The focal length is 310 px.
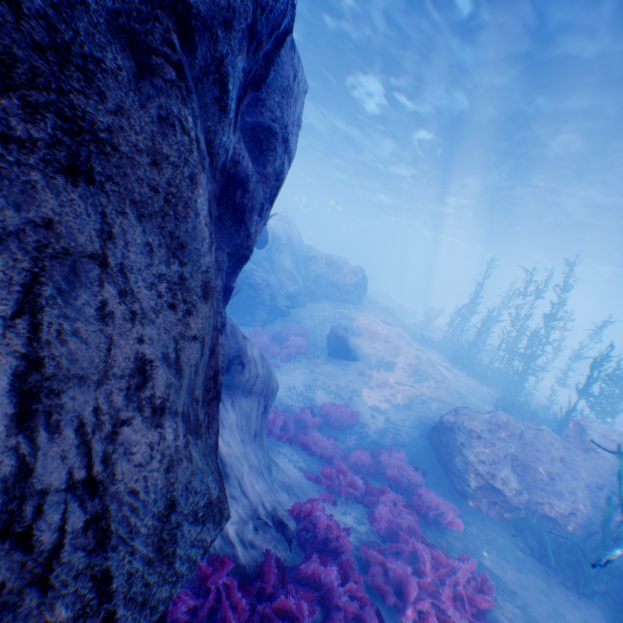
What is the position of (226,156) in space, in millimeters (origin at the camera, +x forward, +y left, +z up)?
(2336, 639, 1164)

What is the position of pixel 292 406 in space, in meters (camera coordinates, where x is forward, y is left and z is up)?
(12.16, 0.74, -3.70)

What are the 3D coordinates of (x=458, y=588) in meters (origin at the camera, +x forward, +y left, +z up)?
(5.73, -2.71, -5.09)

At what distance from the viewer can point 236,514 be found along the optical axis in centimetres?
406

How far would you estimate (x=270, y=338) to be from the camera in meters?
16.5

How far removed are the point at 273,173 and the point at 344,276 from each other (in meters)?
18.6

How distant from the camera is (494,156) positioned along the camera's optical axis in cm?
1888

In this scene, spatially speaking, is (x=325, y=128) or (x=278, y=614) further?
(x=325, y=128)

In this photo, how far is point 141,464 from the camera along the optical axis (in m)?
1.39

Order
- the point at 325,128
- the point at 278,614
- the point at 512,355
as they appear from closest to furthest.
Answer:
the point at 278,614, the point at 512,355, the point at 325,128

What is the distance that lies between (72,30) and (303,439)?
9.97 meters

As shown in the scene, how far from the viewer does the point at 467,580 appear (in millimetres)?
6168

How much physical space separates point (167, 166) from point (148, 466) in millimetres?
1460

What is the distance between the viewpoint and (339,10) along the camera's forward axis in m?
12.6

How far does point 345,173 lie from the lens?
35875mm

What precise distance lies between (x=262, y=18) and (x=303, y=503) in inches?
263

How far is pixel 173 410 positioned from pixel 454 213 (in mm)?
38127

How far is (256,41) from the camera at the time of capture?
2.25 meters

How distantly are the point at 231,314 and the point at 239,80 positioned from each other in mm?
14645

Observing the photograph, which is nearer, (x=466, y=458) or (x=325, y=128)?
(x=466, y=458)

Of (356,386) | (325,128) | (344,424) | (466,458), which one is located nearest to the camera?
(466,458)

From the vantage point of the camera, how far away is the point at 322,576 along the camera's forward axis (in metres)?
4.09

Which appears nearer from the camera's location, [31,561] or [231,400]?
[31,561]
